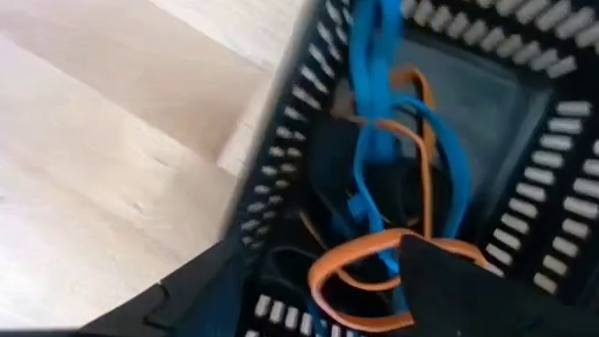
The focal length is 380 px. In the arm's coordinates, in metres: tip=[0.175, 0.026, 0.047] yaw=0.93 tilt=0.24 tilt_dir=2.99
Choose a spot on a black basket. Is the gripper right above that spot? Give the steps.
Black basket: pixel (571, 85)
Going straight down, the gripper lands at: (329, 222)
Error right in the picture ≈ 0.091 m
Error up in the picture ≈ 0.052 m
Picture right, in the arm's axes = (cos(yaw), sin(yaw)) = (cos(0.93), sin(0.93)) = (0.598, 0.802)
Picture up, in the arm's axes = (-sin(yaw), cos(yaw)) = (-0.802, 0.598)
Move = error right × picture right + error up × picture up = 0.091 × (0.598, 0.802) + 0.052 × (-0.802, 0.598) = (0.013, 0.104) m
Target = tip + move = (0.175, 0.026) + (0.013, 0.104) = (0.188, 0.130) m
Length of the move = √(0.013² + 0.104²) = 0.105 m
Lined up (within 0.02 m)? 0.105 ≥ 0.02, so no
